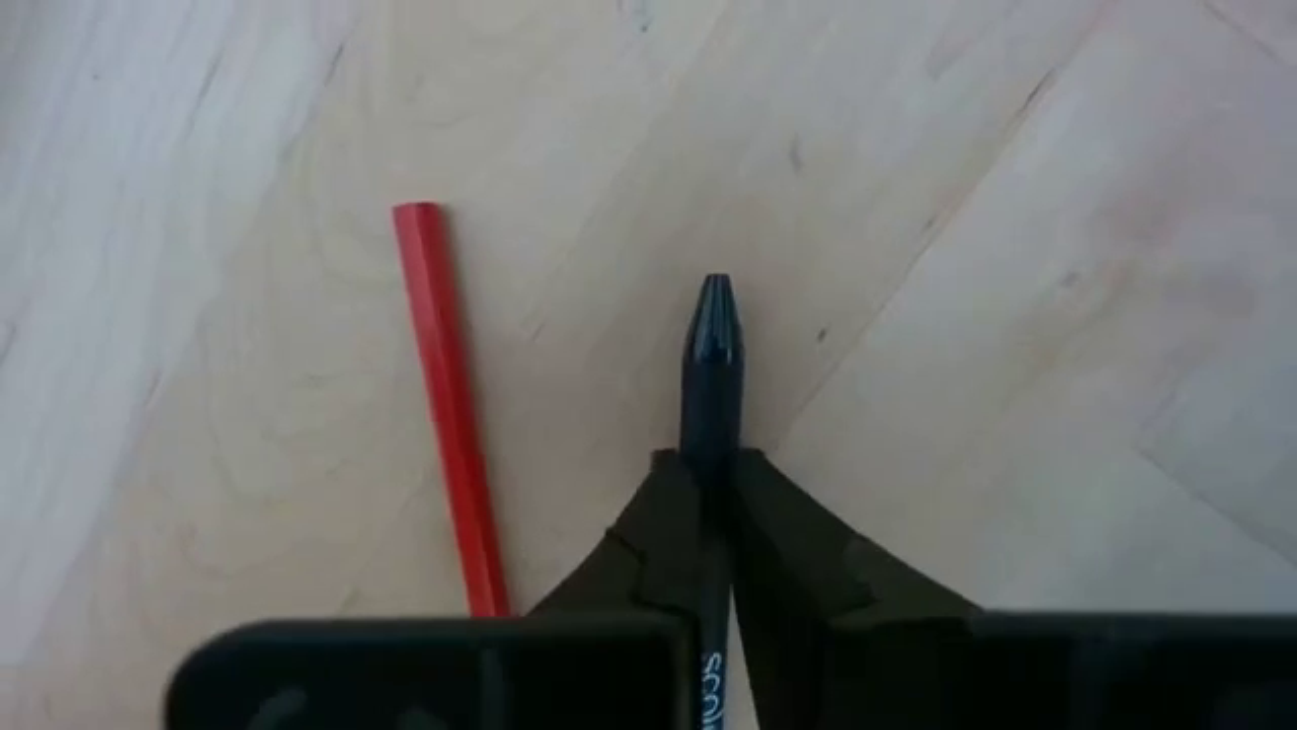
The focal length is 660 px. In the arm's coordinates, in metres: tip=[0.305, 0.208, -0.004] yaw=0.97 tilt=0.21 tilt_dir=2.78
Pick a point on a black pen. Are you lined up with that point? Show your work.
Black pen: pixel (708, 366)
Where the gripper would land: (713, 478)
Gap right in the image ≈ -0.001 m
Gap up in the image ≈ 0.021 m
Image right, in the arm's axes = (cos(yaw), sin(yaw)) = (cos(0.97), sin(0.97)) = (0.565, 0.825)
Image up, in the arm's axes = (-sin(yaw), cos(yaw)) = (-0.825, 0.565)
Move = gap right × image right + gap up × image up = -0.001 × (0.565, 0.825) + 0.021 × (-0.825, 0.565) = (-0.018, 0.011) m
Target = tip + move = (0.305, 0.208) + (-0.018, 0.011) = (0.287, 0.219) m
Distance to move = √((-0.018)² + 0.011²) = 0.021 m
Lined up (within 0.02 m)? 0.021 ≥ 0.02, so no
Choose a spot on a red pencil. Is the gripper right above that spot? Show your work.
Red pencil: pixel (450, 406)
Where the gripper would land: (713, 478)
Gap right in the image ≈ -0.043 m
Gap up in the image ≈ 0.013 m
Image right, in the arm's axes = (cos(yaw), sin(yaw)) = (cos(0.97), sin(0.97)) = (0.565, 0.825)
Image up, in the arm's axes = (-sin(yaw), cos(yaw)) = (-0.825, 0.565)
Move = gap right × image right + gap up × image up = -0.043 × (0.565, 0.825) + 0.013 × (-0.825, 0.565) = (-0.035, -0.028) m
Target = tip + move = (0.305, 0.208) + (-0.035, -0.028) = (0.270, 0.180) m
Distance to move = √((-0.035)² + (-0.028)²) = 0.045 m
Lined up (within 0.02 m)? 0.045 ≥ 0.02, so no
